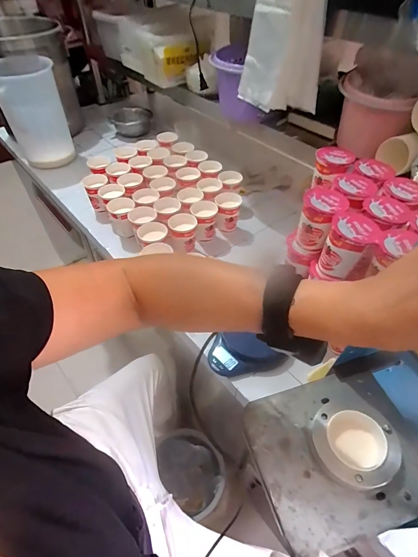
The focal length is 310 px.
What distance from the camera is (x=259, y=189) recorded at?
101.2 cm

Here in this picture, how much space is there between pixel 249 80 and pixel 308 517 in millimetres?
796

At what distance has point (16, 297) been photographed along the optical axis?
245 millimetres

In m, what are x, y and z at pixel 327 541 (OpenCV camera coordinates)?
(0.123, 0.274, 0.294)

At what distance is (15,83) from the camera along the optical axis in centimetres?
92.0

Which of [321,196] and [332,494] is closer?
[332,494]

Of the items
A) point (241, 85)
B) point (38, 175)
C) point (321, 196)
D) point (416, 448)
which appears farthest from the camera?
point (38, 175)

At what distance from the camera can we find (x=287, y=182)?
1018mm

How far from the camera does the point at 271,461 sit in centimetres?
34.9

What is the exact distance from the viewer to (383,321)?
0.733 ft

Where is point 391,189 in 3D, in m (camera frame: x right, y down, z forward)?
(0.299, -0.141, 0.530)

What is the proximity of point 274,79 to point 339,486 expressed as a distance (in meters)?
0.707

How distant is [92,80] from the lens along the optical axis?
1.615 metres

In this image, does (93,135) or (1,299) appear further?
(93,135)

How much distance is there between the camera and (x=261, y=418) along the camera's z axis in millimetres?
385

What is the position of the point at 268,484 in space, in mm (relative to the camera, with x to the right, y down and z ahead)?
(68, 236, 330)

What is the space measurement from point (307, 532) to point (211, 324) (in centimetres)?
24.5

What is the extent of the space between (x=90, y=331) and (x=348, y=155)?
1.813ft

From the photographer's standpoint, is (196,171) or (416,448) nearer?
(416,448)

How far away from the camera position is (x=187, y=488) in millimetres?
883

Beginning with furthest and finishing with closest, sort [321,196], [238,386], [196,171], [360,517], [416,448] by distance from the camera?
[196,171]
[238,386]
[321,196]
[416,448]
[360,517]

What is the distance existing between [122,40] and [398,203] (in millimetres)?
1049

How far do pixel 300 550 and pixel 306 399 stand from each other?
16.6 cm
